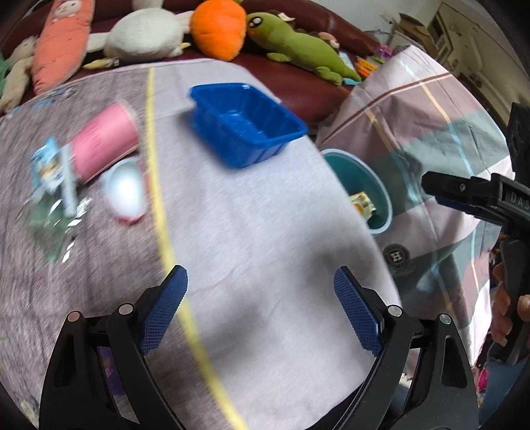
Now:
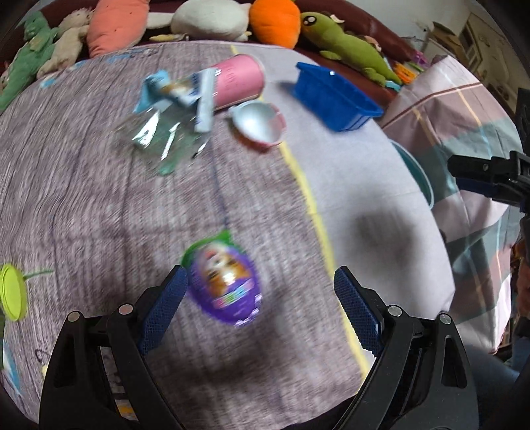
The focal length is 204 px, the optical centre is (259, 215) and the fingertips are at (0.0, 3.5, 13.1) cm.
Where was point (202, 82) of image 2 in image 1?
[63, 162]
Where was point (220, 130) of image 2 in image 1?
[97, 201]
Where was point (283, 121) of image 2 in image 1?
[149, 183]
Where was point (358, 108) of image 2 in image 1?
[255, 143]
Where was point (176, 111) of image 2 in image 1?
[49, 198]
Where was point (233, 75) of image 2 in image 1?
[97, 138]
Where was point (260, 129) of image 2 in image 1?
[124, 199]
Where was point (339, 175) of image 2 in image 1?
[223, 237]
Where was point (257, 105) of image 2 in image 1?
[127, 166]
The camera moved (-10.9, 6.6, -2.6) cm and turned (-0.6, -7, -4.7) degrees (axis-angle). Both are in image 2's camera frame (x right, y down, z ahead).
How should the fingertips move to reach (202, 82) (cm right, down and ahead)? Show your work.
In image 1: (63, 162)
Lens distortion: too large to triangulate
Depth by eye ≈ 16.4 cm
Right of the camera ≈ -5.6 cm
Down from the camera ≈ -13.0 cm
From the fingertips = (right, down, depth) − fingertips = (-5.6, -13.0, 16.4) − (0.0, 3.5, 13.1) = (-5.6, -16.5, 3.3) cm
Between the fingers? no
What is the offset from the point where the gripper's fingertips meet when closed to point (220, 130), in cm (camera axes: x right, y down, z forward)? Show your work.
In image 1: (97, 201)
Lens distortion: too large to triangulate
Depth by eye ≈ 21.6 cm
Right of the camera ≈ -4.4 cm
Down from the camera ≈ -9.7 cm
From the fingertips = (right, down, depth) − fingertips = (-4.4, -9.7, 21.6) − (0.0, 3.5, 13.1) = (-4.4, -13.2, 8.5) cm
Between the fingers? no
